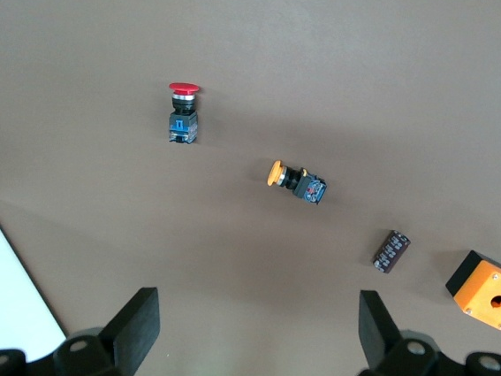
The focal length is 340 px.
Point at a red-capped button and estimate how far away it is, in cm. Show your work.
Pixel: (183, 88)
Edge pixels: (171, 88), (199, 88)
Size in pixels = 199 - 171 = 28 px
Actual size ≈ 3.5 cm
Distance = focal length × actual size / size in pixels = 340 × 3.5 / 28 = 42.5 cm
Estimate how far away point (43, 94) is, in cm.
48.4
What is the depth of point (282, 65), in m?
0.465
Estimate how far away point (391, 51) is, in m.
0.457
